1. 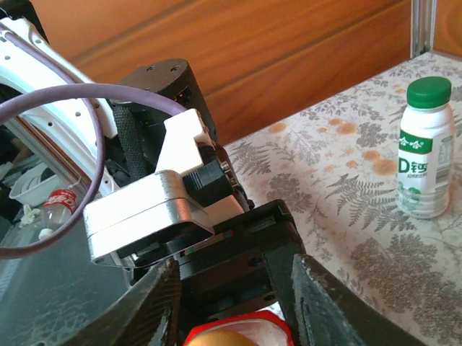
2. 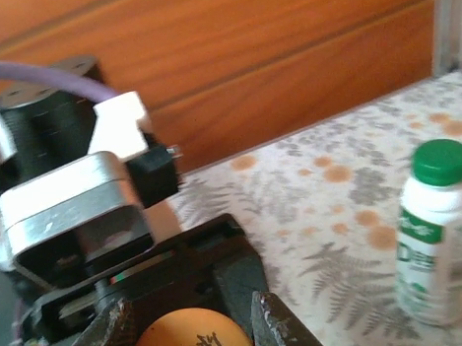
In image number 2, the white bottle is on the right.
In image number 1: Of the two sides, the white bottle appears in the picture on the right.
